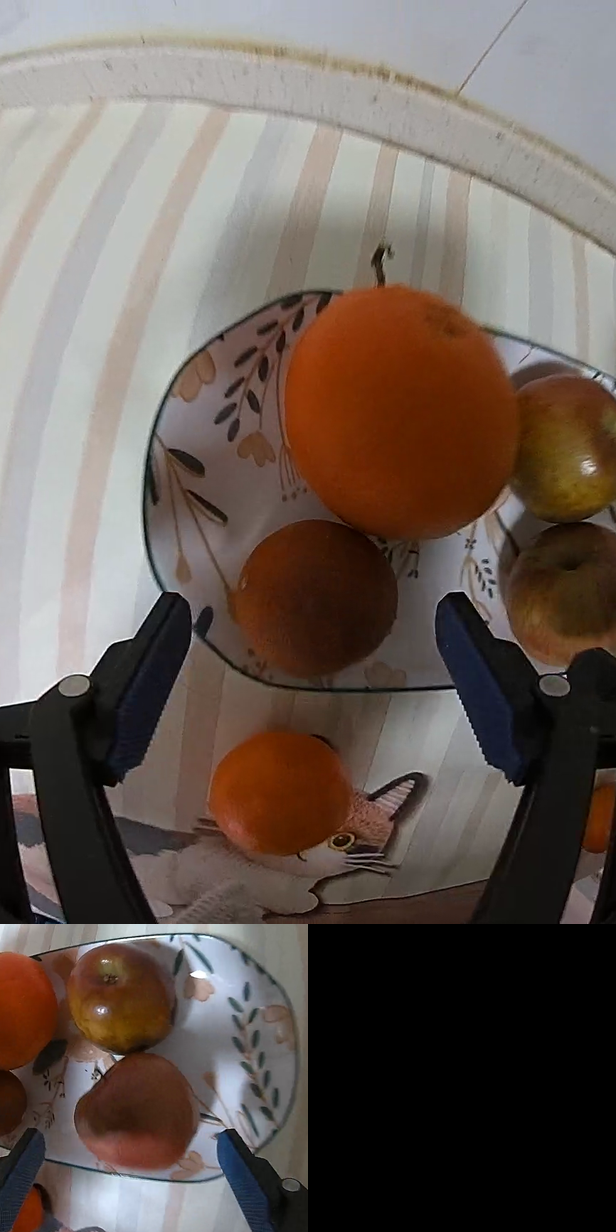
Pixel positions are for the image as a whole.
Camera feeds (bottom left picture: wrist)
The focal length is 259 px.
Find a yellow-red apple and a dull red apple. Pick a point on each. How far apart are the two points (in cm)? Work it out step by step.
Yellow-red apple: pixel (121, 996), depth ≈ 12.4 cm
Dull red apple: pixel (136, 1110), depth ≈ 12.1 cm
Gap in the image plane ≈ 5.5 cm
Depth gap = 12.4 - 12.1 = 0.3 cm
Total distance = sqrt(gap in the image plane^2 + depth gap^2) = sqrt(5.5^2 + 0.3^2) = 5.5 cm
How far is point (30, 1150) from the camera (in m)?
0.098
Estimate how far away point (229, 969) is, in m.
0.149
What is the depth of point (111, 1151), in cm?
12.4
